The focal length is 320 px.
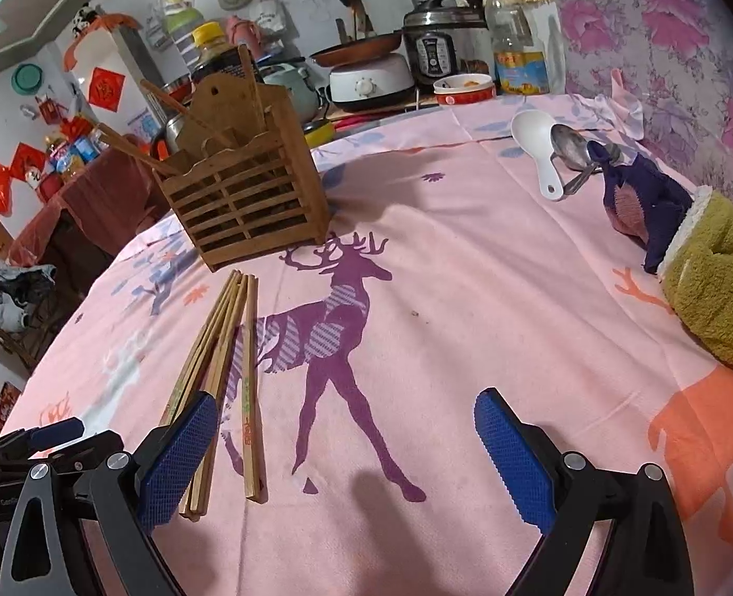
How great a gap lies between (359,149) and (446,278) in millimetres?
333

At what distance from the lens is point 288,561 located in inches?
4.15

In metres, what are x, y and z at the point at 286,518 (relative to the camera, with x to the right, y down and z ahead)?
(-0.036, 0.104, 0.122)

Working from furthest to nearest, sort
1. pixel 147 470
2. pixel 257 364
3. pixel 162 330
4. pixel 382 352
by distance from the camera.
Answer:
pixel 162 330
pixel 257 364
pixel 382 352
pixel 147 470

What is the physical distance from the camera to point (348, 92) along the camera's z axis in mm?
689

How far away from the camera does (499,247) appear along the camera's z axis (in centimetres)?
21.6

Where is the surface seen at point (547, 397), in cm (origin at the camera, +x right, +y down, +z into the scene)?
(8.6, 4.6, 13.0)

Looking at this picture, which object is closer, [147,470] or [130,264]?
[147,470]

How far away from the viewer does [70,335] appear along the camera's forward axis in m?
0.353

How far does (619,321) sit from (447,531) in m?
0.144

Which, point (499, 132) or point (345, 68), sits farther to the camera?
point (345, 68)

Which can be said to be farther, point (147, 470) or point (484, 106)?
point (484, 106)

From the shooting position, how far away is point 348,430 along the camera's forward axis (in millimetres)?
151

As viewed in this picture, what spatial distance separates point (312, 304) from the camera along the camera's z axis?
0.231 metres

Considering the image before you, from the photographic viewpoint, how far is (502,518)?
0.323 feet

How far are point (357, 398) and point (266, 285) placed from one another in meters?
0.152

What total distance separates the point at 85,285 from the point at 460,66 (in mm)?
2598

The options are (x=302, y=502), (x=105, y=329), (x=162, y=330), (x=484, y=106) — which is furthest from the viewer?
(x=484, y=106)

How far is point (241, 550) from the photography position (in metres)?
0.112

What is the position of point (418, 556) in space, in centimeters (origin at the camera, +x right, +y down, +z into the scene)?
(2.3, 10.3, 9.7)

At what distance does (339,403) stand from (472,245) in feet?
0.440

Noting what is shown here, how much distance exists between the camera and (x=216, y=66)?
24.6cm
